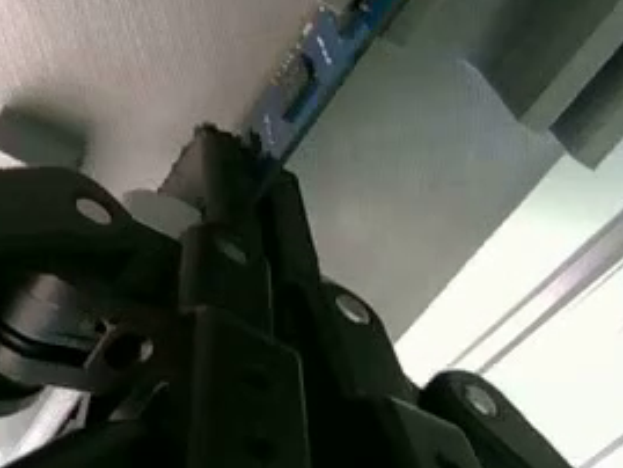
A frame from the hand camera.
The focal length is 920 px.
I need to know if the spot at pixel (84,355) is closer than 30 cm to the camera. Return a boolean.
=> True
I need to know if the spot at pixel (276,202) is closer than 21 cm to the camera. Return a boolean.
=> True
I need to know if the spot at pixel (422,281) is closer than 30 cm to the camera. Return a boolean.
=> True
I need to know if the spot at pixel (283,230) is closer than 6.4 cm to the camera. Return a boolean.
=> False
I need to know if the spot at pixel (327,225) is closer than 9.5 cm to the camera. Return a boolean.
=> False
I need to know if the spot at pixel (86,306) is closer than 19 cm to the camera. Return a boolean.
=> True
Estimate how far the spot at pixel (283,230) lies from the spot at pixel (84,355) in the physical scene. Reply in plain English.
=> My estimate is 4.1 cm.
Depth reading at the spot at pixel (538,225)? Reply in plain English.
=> Estimated at 18.6 cm.
